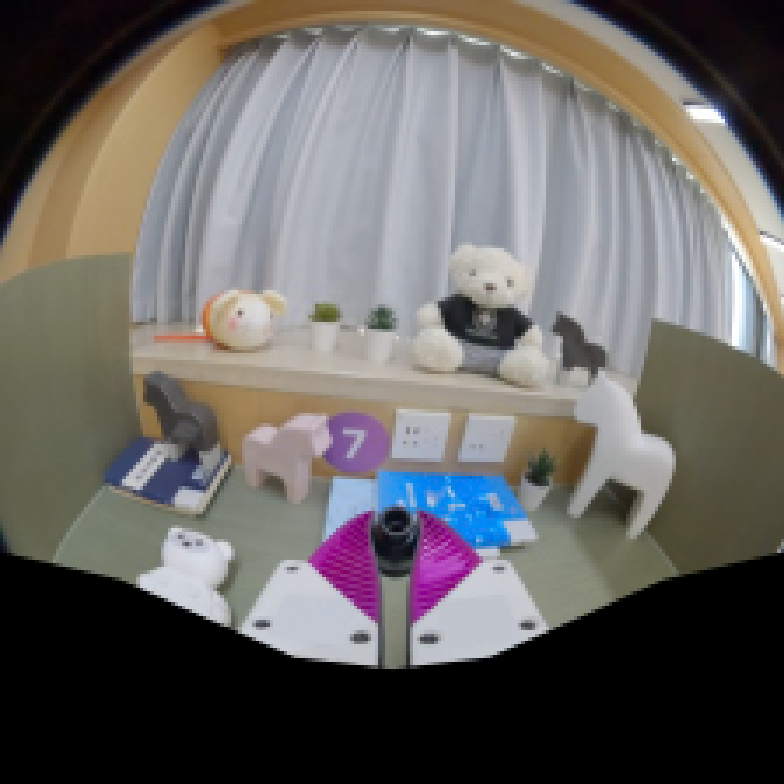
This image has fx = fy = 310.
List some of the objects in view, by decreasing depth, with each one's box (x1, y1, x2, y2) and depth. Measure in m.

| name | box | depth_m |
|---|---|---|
| small potted plant | [308, 301, 343, 354] | 0.562 |
| dark gray horse figurine | [553, 315, 606, 378] | 0.532 |
| small potted plant | [364, 304, 396, 364] | 0.531 |
| white plush toy | [413, 245, 550, 388] | 0.524 |
| white power socket | [458, 413, 514, 462] | 0.506 |
| white power socket | [392, 410, 452, 462] | 0.495 |
| small potted plant | [518, 448, 556, 511] | 0.486 |
| white plush toy | [203, 290, 287, 350] | 0.468 |
| blue book | [378, 472, 539, 550] | 0.440 |
| pink horse figurine | [242, 413, 332, 504] | 0.412 |
| dark gray horse figurine | [144, 371, 217, 452] | 0.398 |
| white horse figurine | [567, 371, 676, 539] | 0.394 |
| blue book | [105, 438, 231, 514] | 0.371 |
| white plush toy | [136, 528, 234, 626] | 0.237 |

